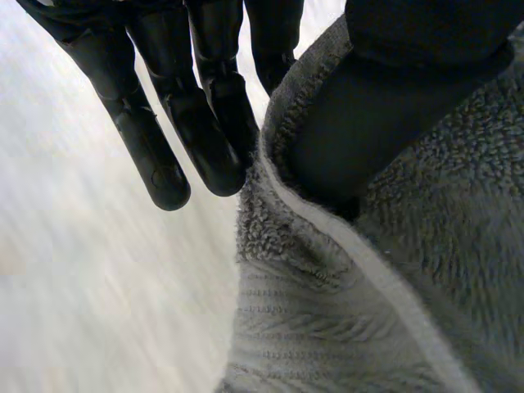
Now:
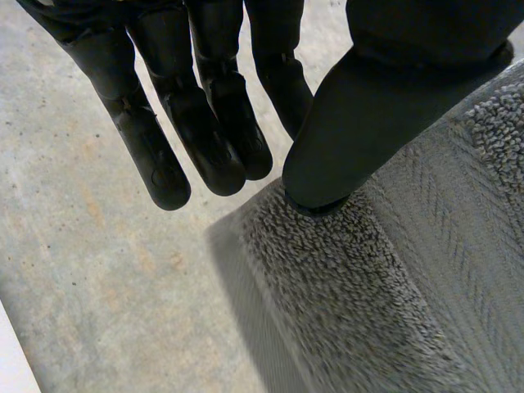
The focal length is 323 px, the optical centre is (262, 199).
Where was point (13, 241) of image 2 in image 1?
out of view
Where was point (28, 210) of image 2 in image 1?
out of view
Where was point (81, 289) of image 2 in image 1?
out of view
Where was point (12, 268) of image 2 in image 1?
out of view
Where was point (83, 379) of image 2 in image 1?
out of view
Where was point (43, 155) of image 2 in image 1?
out of view
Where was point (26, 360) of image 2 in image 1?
out of view
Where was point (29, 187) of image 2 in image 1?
out of view
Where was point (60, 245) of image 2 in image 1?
out of view
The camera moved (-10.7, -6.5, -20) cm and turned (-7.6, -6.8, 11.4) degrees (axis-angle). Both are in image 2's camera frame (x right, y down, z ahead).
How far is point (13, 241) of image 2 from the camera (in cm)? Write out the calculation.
Same point in image 1: out of view, so can't triangulate
Estimated depth ≈ 64.5 cm
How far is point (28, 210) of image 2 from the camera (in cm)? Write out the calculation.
Same point in image 1: out of view, so can't triangulate
Estimated depth ≈ 66.4 cm
